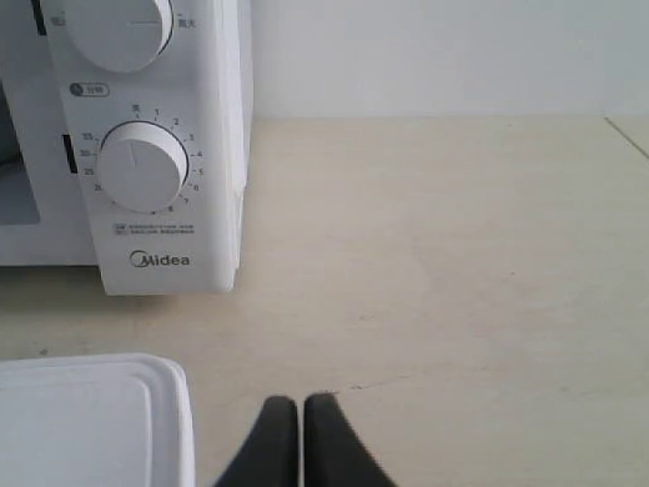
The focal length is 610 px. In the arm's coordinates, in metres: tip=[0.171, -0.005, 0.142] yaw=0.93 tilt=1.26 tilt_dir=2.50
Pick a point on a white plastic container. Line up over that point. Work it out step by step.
White plastic container: at (50, 467)
Going straight down, the gripper lands: below the image
Error right in the image ~ -0.121 m
Error up in the image ~ 0.108 m
Image right, in the arm's axes = (cos(yaw), sin(yaw)) = (cos(0.93), sin(0.93)) = (0.598, 0.802)
Image up, in the arm's axes = (-sin(yaw), cos(yaw)) = (-0.802, 0.598)
Move = error right * image right + error up * image up = -0.121 * (0.598, 0.802) + 0.108 * (-0.802, 0.598) = (-0.159, -0.032) m
New position = tip + move = (0.171, -0.005) + (-0.159, -0.032) = (0.012, -0.037) m
Length of the move = sqrt((-0.159)**2 + (-0.032)**2) = 0.162 m
Lined up to begin with (within 0.02 m)? 0.162 >= 0.02, so no
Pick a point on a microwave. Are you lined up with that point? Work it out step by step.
Microwave: at (78, 130)
Going straight down, the gripper lands: below the image
Error right in the image ~ -0.115 m
Error up in the image ~ 0.221 m
Image right, in the arm's axes = (cos(yaw), sin(yaw)) = (cos(0.93), sin(0.93)) = (0.598, 0.802)
Image up, in the arm's axes = (-sin(yaw), cos(yaw)) = (-0.802, 0.598)
Move = error right * image right + error up * image up = -0.115 * (0.598, 0.802) + 0.221 * (-0.802, 0.598) = (-0.246, 0.040) m
New position = tip + move = (0.171, -0.005) + (-0.246, 0.040) = (-0.075, 0.035) m
Length of the move = sqrt((-0.246)**2 + 0.040**2) = 0.249 m
Lined up (within 0.02 m)? 0.249 >= 0.02, so no
